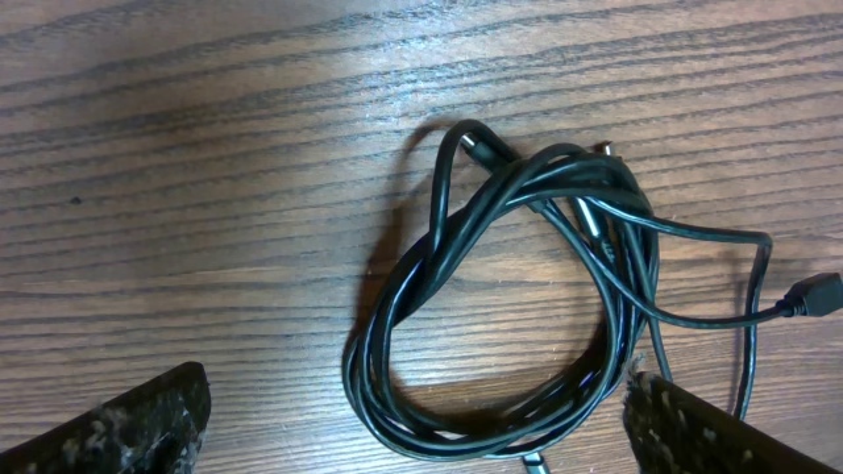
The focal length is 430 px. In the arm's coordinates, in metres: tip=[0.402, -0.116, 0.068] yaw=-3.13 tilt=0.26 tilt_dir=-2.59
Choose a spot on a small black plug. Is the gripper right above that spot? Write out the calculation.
Small black plug: at (814, 295)
Where the gripper would land: (386, 289)
Error right in the picture ≈ 0.191 m
Error up in the picture ≈ -0.021 m
Picture right, in the arm's axes = (cos(yaw), sin(yaw)) = (cos(-3.13), sin(-3.13)) = (-1.000, -0.012)
Picture up, in the arm's axes = (-sin(yaw), cos(yaw)) = (0.012, -1.000)
Move = error right × picture right + error up × picture up = 0.191 × (-1.000, -0.012) + (-0.021) × (0.012, -1.000) = (-0.191, 0.019) m
New position = tip + move = (0.402, -0.116) + (-0.191, 0.019) = (0.211, -0.097) m
Distance to move = √((-0.191)² + 0.019²) = 0.192 m
Lined up (within 0.02 m)? 0.192 ≥ 0.02, so no
